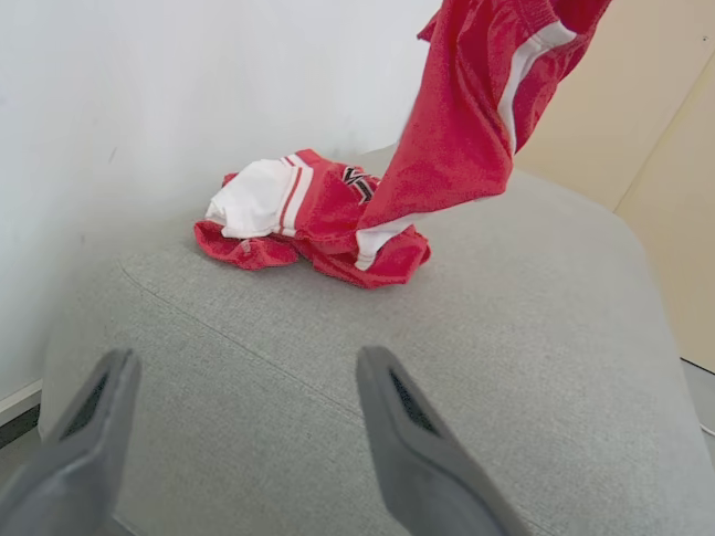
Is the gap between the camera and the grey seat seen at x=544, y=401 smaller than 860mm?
Yes.

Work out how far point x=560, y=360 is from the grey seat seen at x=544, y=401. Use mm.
My estimate is 63mm.

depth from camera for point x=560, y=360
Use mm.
Close to 473mm.

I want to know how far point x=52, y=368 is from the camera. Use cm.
Estimated at 43.4cm.

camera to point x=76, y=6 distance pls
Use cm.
I'd say 43.4cm.

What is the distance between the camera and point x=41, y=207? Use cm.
The camera is 48.4cm from point x=41, y=207.

